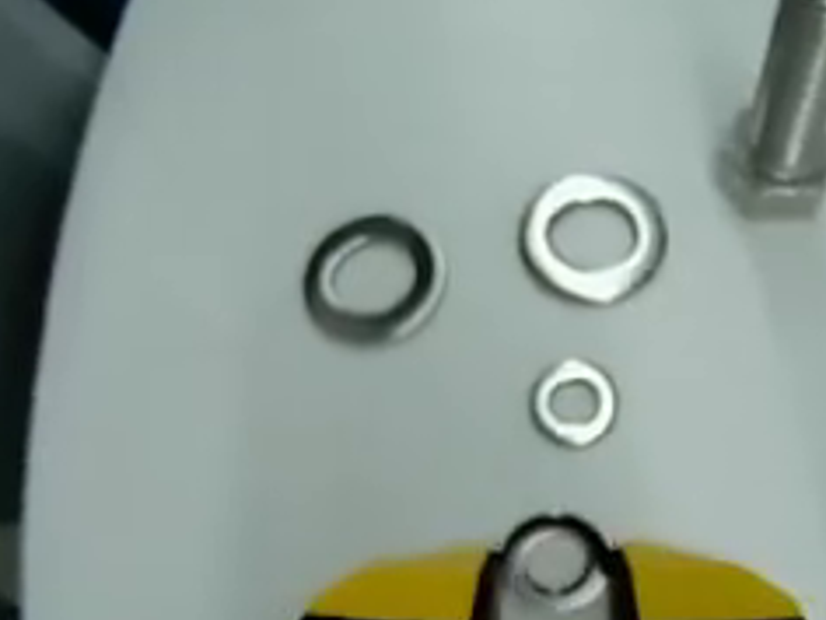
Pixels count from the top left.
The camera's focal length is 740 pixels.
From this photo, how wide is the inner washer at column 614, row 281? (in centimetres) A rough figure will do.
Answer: Around 3 cm across.
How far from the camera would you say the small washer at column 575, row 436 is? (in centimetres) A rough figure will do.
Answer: Roughly 15 cm from the viewpoint.
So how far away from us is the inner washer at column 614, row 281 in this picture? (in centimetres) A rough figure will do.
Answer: Its depth is about 18 cm.
